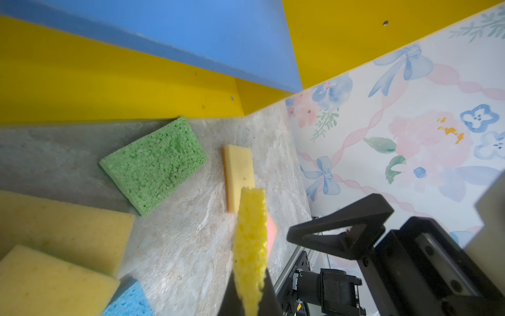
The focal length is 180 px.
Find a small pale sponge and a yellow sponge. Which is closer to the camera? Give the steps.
Small pale sponge: pixel (250, 293), depth ≈ 6.5 cm
Yellow sponge: pixel (83, 235), depth ≈ 15.1 cm
Comparison: 6.5 < 15.1
Closer: small pale sponge
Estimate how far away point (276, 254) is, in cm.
41.8
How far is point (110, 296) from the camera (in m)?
0.142
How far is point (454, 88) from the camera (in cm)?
46.4
